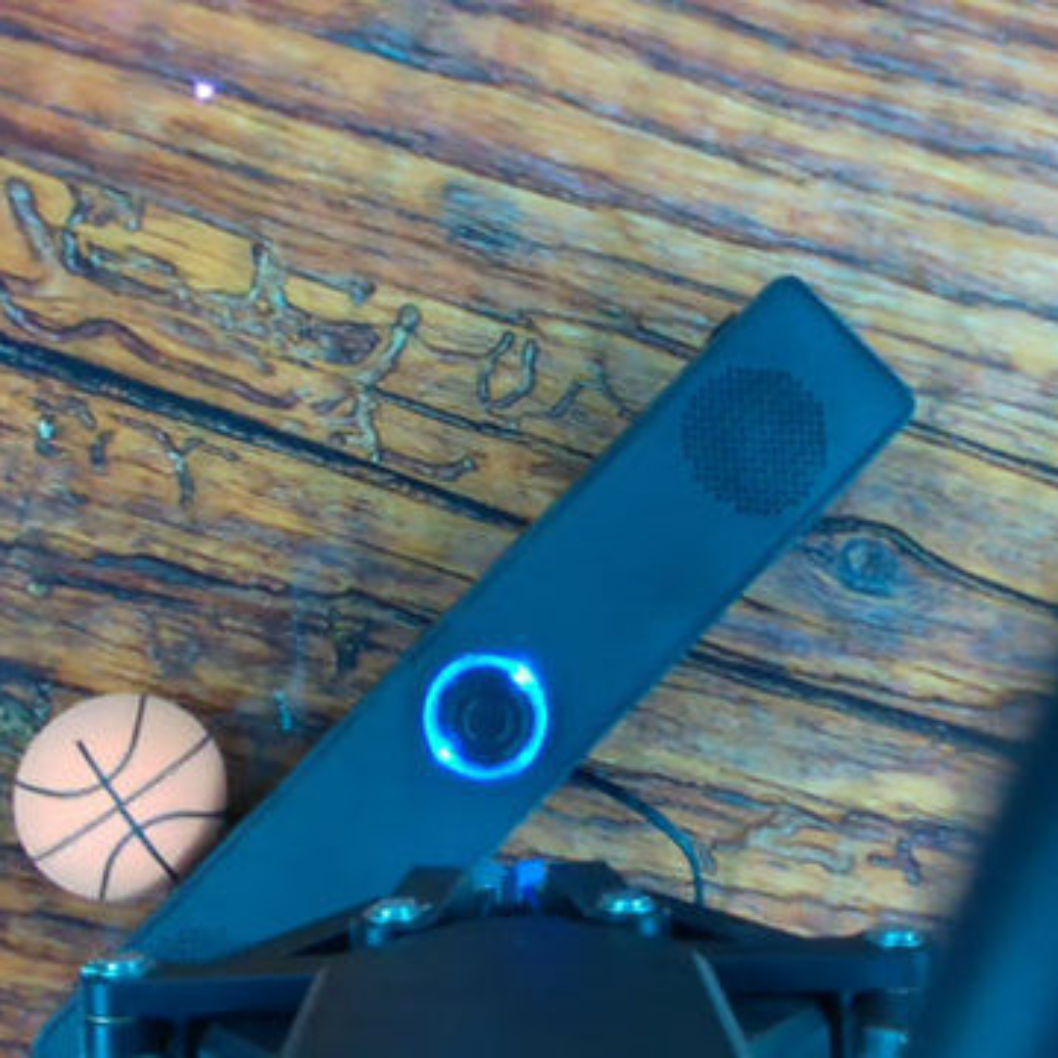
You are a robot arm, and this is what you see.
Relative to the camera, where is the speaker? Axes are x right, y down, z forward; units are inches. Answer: (2.3, -0.5, 15.5)
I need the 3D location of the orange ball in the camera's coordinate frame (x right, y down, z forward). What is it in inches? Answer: (-4.4, 2.7, 14.8)
